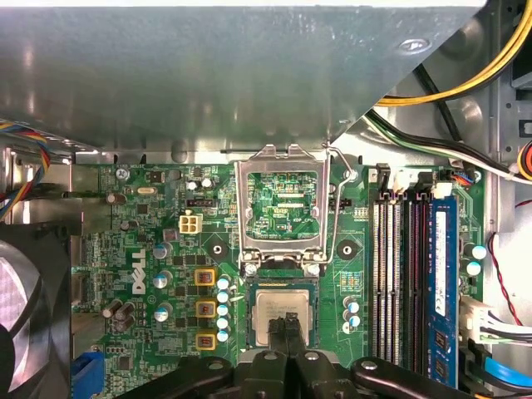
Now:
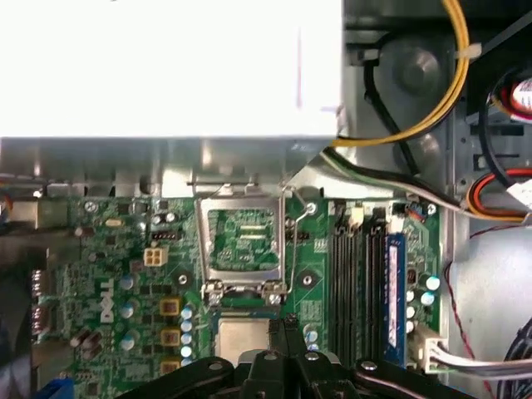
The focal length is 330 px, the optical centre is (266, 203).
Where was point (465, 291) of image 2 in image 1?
[510, 262]
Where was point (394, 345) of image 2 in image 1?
[442, 314]
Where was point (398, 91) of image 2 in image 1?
[439, 55]
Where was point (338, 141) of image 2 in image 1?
[385, 101]
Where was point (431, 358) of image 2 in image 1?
[480, 328]
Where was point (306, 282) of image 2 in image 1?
[345, 252]
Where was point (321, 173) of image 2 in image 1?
[361, 139]
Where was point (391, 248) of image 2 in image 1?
[439, 213]
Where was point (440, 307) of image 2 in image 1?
[484, 279]
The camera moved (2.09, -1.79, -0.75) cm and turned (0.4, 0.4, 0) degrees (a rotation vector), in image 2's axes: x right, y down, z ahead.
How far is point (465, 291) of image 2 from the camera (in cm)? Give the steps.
In image 1: (510, 262)
Lens distortion: small
Corrected for the turn = (510, 262) rotated by (-0.4, -0.4, 0) degrees = (507, 264)
Parallax in x = 507 - 465 = 42 px
Pixels from centre = 507 - 266 = 241 px
Depth = (focal length * move right - pixels from centre * move ahead) / parallax = (330 * 2.09 - 241 * (-0.75)) / 42 = (689.7 - (-180.75)) / 42 = 870.45 / 42 = 20.7 cm
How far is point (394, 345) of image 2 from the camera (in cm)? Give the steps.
In image 1: (442, 314)
Lens distortion: small
Corrected for the turn = (442, 314) rotated by (-0.4, -0.4, 0) degrees = (439, 316)
Parallax in x = 439 - 394 = 45 px
Pixels from centre = 439 - 266 = 173 px
Depth = (focal length * move right - pixels from centre * move ahead) / parallax = (330 * 2.09 - 173 * (-0.75)) / 45 = (689.7 - (-129.75)) / 45 = 819.45 / 45 = 18.2 cm
